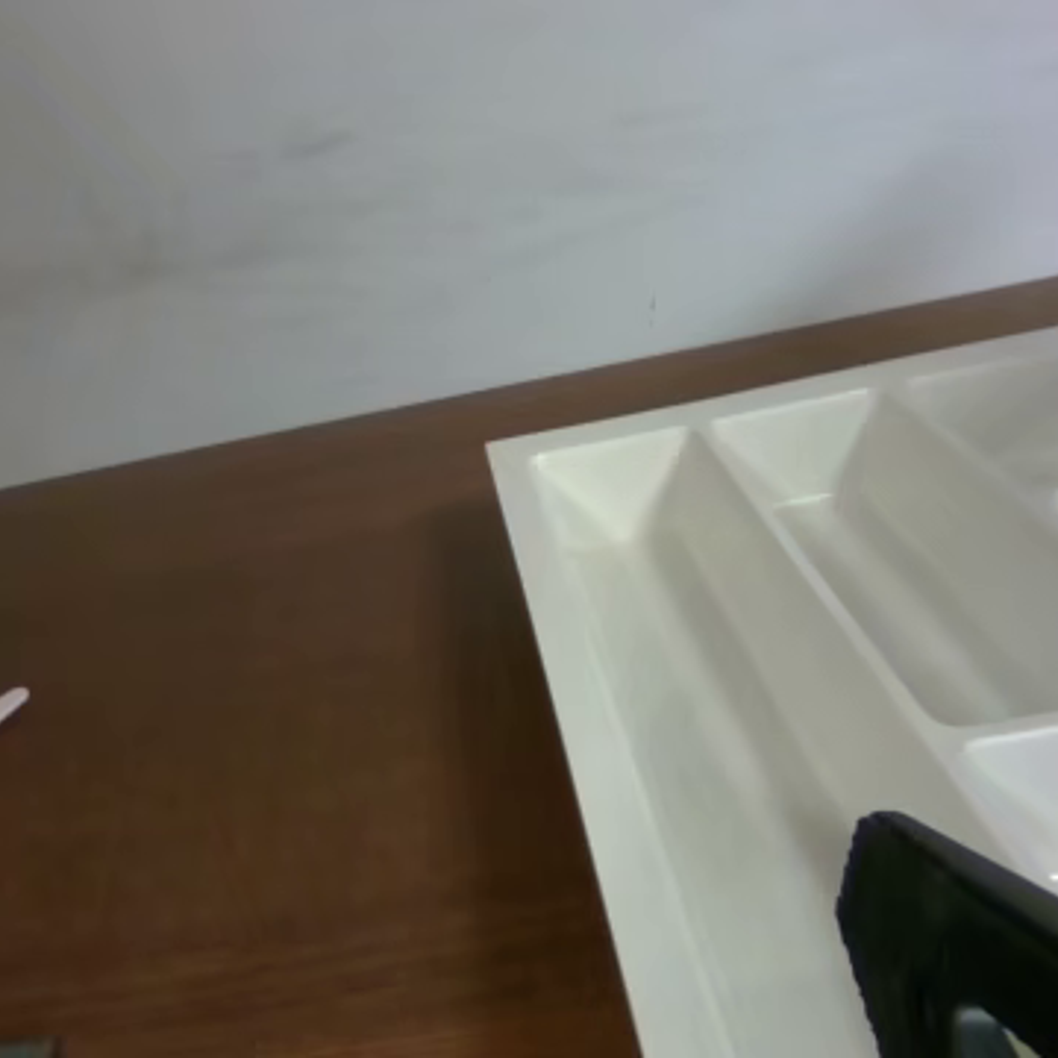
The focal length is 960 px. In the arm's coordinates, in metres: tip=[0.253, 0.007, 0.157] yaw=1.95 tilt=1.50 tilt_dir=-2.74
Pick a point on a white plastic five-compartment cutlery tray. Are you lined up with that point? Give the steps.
White plastic five-compartment cutlery tray: pixel (903, 592)
Where the gripper would land, going straight down: below the picture
Gap right in the picture ≈ 0.164 m
Gap up in the picture ≈ 0.242 m
Picture right, in the arm's axes = (cos(yaw), sin(yaw)) = (cos(1.95), sin(1.95)) = (-0.370, 0.929)
Picture up, in the arm's axes = (-sin(yaw), cos(yaw)) = (-0.929, -0.370)
Move = gap right × picture right + gap up × picture up = 0.164 × (-0.370, 0.929) + 0.242 × (-0.929, -0.370) = (-0.285, 0.063) m
New position = tip + move = (0.253, 0.007) + (-0.285, 0.063) = (-0.032, 0.070) m
Distance to move = √((-0.285)² + 0.063²) = 0.292 m
Lined up (within 0.02 m)? 0.292 ≥ 0.02, so no
